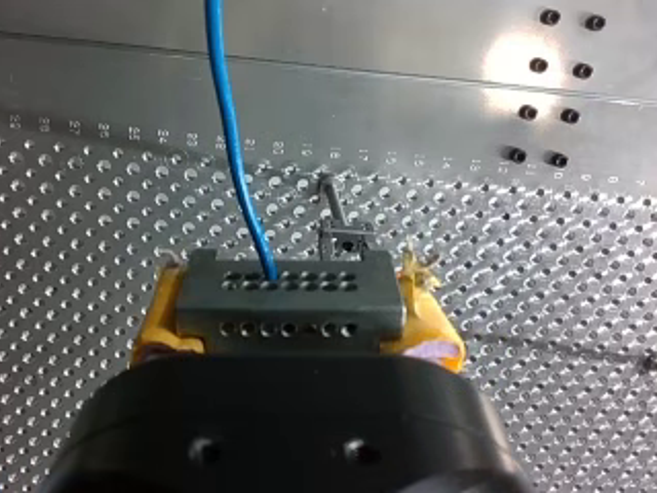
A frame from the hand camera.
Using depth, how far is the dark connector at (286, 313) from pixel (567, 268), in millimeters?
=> 413
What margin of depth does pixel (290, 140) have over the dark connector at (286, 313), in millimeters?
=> 315
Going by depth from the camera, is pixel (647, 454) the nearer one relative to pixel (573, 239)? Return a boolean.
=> False
